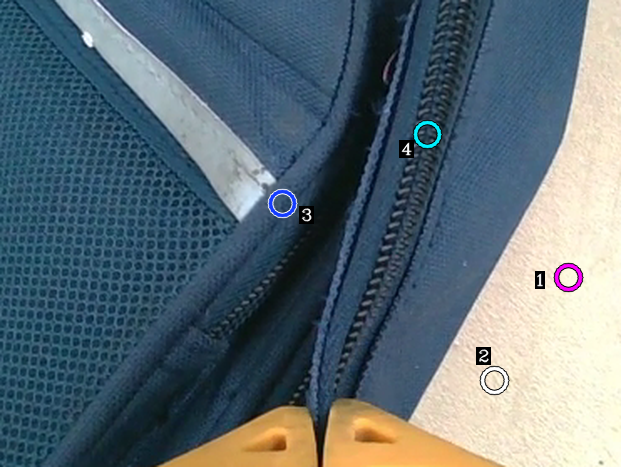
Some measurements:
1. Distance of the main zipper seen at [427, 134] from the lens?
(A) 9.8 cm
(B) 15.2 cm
A
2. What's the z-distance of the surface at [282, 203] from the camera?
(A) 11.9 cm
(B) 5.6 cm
A
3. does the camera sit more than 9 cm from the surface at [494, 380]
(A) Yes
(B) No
A
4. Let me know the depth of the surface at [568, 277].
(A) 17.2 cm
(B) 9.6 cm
A
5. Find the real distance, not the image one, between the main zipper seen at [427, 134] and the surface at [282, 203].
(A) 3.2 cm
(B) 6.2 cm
A
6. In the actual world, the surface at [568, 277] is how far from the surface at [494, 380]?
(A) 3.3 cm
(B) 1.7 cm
A
